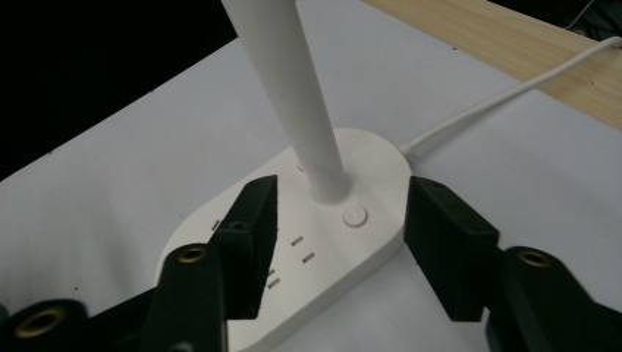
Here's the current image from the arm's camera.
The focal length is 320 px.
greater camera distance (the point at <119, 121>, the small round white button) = point at <119, 121>
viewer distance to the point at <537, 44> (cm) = 29.4
